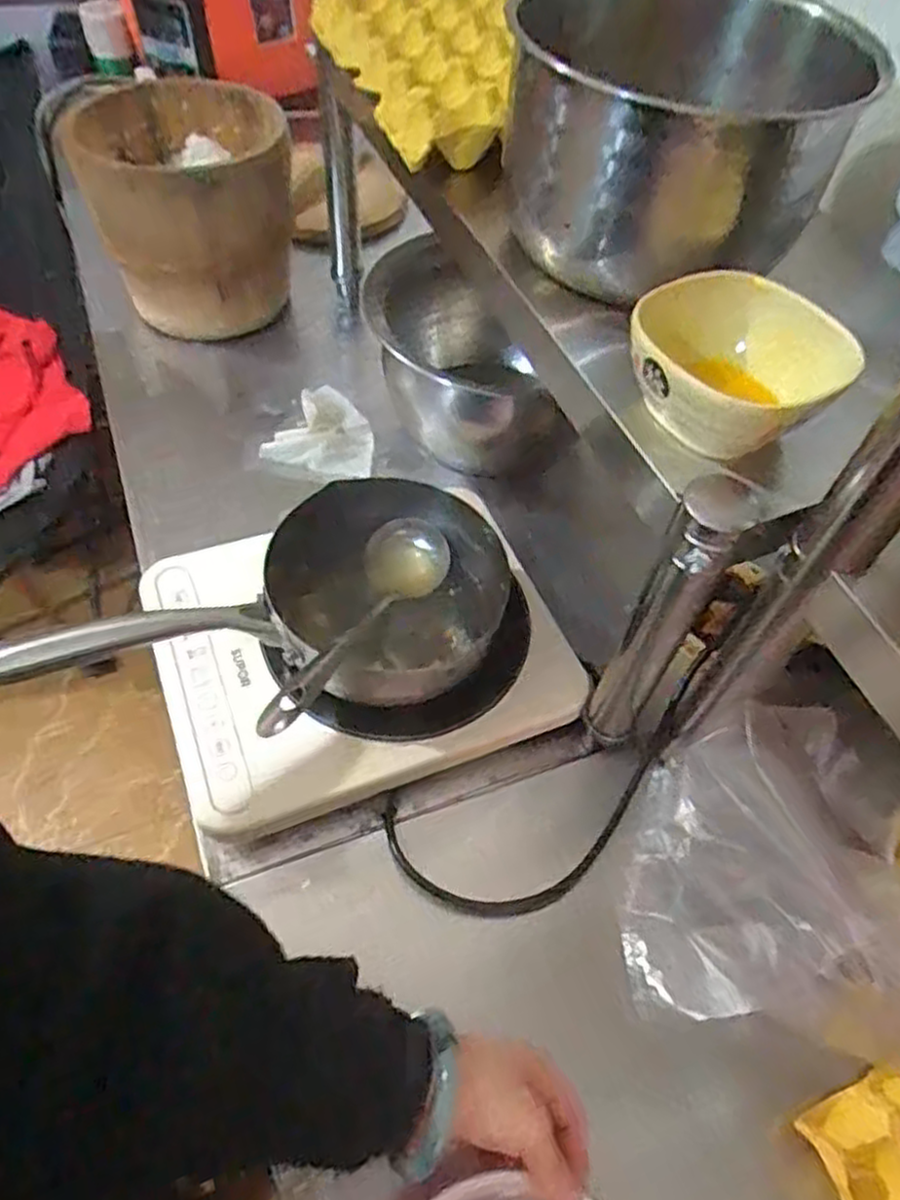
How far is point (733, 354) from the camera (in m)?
0.392
